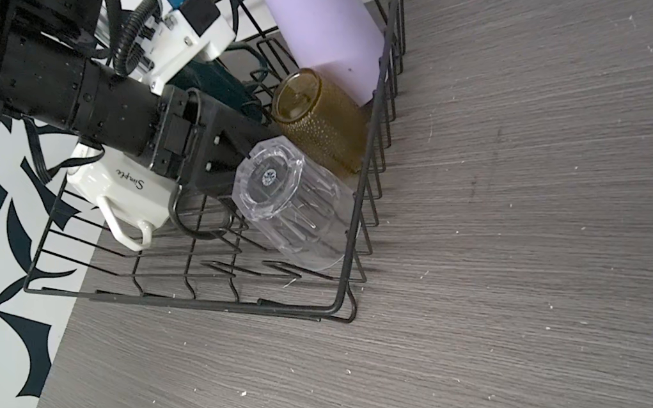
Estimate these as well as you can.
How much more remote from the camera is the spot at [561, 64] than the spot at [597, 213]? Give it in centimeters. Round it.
7 cm
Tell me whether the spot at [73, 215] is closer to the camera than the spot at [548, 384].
nope
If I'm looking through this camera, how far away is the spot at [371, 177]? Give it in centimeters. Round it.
43 cm
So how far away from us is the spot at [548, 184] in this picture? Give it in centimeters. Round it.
34 cm
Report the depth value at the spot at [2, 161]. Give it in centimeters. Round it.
64 cm
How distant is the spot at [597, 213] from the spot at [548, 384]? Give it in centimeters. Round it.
12 cm
